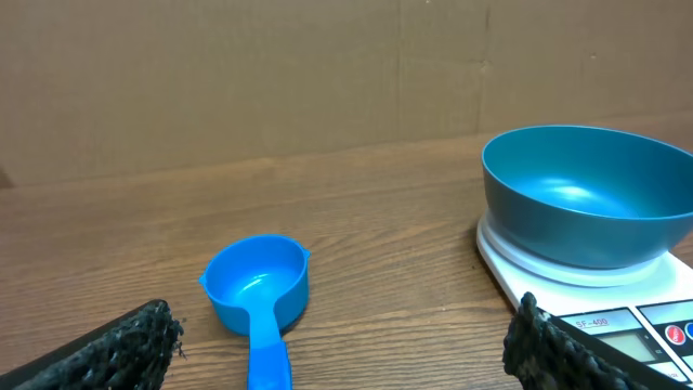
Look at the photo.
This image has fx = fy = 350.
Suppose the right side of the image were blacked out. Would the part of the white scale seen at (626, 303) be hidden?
yes
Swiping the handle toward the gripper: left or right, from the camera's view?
right
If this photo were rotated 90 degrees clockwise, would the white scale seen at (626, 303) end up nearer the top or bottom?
bottom
